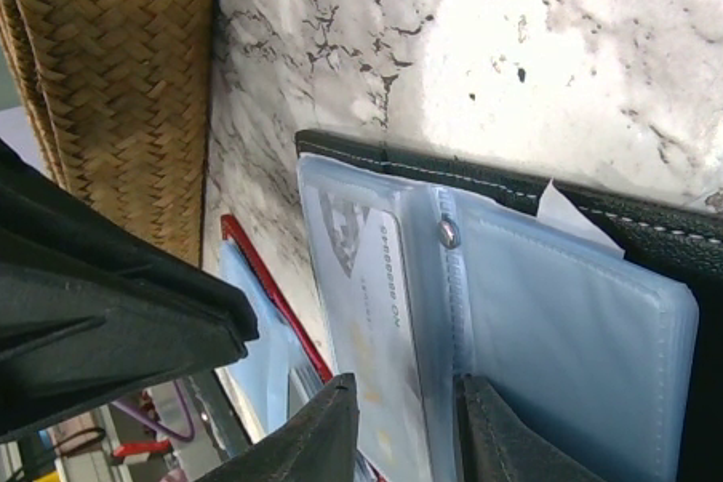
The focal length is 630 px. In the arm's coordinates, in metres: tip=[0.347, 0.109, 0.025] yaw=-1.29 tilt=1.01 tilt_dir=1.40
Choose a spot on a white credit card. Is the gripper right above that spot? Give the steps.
White credit card: pixel (354, 237)
Spot straight below the gripper: (419, 385)
Error right in the image ~ -0.028 m
Error up in the image ~ 0.030 m
Image right, in the arm's axes = (cos(yaw), sin(yaw)) = (cos(-1.29), sin(-1.29)) = (0.277, -0.961)
Image up, in the arm's axes = (-sin(yaw), cos(yaw)) = (0.961, 0.277)
Move = error right * image right + error up * image up = -0.028 * (0.277, -0.961) + 0.030 * (0.961, 0.277) = (0.021, 0.035) m
Target = tip + move = (0.347, 0.109) + (0.021, 0.035) = (0.368, 0.144) m
Length of the move = sqrt(0.021**2 + 0.035**2) = 0.041 m
Lined up (within 0.02 m)? 0.041 >= 0.02, so no
